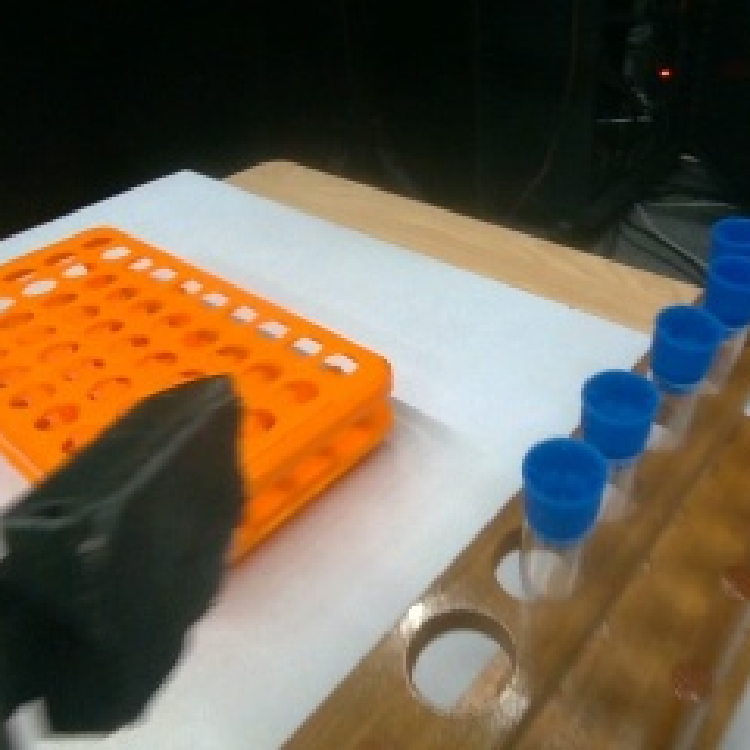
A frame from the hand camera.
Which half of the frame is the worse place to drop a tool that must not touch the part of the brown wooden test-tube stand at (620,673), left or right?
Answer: right
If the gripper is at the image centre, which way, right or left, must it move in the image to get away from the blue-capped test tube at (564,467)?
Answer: left
